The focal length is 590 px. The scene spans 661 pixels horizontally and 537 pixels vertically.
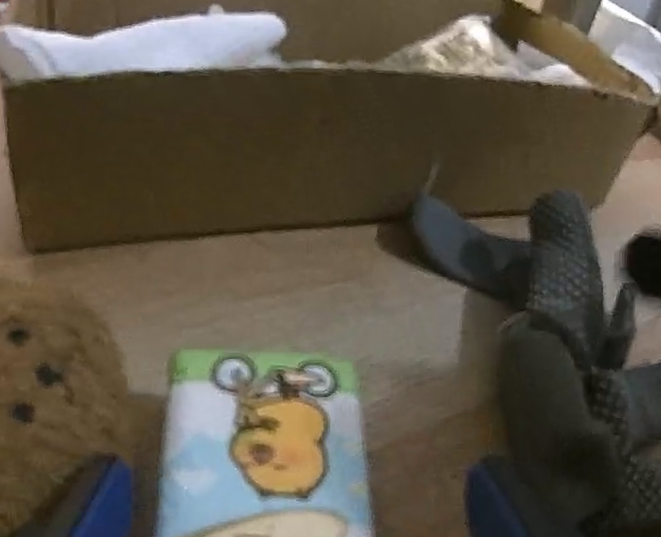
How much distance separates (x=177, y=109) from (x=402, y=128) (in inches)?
2.92

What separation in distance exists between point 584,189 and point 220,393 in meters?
0.201

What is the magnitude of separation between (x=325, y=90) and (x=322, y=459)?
10.5 cm

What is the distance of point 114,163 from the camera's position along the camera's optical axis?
0.163m

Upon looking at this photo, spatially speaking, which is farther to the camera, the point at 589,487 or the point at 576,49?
the point at 576,49

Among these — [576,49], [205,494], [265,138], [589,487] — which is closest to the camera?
[205,494]

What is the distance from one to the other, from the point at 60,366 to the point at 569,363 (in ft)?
0.431

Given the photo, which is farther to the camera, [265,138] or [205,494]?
[265,138]

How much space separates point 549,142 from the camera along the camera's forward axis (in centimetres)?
21.7

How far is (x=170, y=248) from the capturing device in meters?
0.196

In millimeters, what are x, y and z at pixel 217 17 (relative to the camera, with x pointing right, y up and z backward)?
(-39, 90, -191)

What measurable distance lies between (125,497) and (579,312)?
13.4 cm

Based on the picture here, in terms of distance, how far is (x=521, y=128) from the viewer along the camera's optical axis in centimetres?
20.6

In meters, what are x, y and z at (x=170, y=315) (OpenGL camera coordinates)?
(-0.049, -0.014, -0.173)

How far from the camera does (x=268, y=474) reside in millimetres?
113

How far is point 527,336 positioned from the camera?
162 millimetres

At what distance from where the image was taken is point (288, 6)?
0.266 m

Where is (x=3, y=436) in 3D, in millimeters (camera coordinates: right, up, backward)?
(-66, -33, -102)

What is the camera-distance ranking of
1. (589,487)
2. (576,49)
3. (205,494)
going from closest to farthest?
(205,494)
(589,487)
(576,49)

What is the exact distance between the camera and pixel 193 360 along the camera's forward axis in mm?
132

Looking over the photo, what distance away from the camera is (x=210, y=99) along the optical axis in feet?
0.515

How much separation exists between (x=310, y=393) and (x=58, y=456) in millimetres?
58

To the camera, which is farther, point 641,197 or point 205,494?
point 641,197
